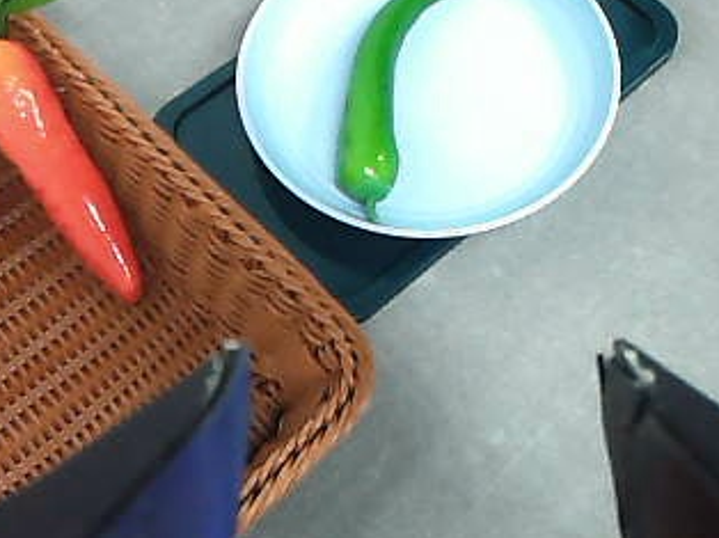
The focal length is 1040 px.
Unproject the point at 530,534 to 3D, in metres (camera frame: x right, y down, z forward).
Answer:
(0.073, 0.113, 0.454)

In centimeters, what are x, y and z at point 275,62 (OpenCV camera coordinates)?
(-4.5, -11.0, 55.0)

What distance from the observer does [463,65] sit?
555 millimetres

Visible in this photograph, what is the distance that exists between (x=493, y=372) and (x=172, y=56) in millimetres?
251

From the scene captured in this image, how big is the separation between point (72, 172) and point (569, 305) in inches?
9.61

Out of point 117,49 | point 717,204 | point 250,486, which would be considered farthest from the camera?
point 117,49

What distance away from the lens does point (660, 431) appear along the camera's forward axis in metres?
0.11

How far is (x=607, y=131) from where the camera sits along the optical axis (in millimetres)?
534

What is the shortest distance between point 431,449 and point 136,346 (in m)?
0.14

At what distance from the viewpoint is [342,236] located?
0.52 meters

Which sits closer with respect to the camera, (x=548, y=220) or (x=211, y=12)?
(x=548, y=220)

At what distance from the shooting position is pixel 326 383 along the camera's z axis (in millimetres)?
441

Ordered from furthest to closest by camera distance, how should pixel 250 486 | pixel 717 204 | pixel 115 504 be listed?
pixel 717 204, pixel 250 486, pixel 115 504

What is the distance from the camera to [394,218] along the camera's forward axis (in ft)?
1.69

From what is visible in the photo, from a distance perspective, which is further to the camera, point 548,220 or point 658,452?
point 548,220

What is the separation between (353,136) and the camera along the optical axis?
1.679 ft

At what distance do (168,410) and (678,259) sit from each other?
1.397 feet

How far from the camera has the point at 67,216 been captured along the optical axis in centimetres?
49.8

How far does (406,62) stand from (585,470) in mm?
234

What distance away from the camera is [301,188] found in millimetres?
508

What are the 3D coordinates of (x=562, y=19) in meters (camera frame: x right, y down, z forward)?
(0.111, -0.136, 0.553)

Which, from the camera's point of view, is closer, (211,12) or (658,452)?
(658,452)

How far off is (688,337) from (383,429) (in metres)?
0.15
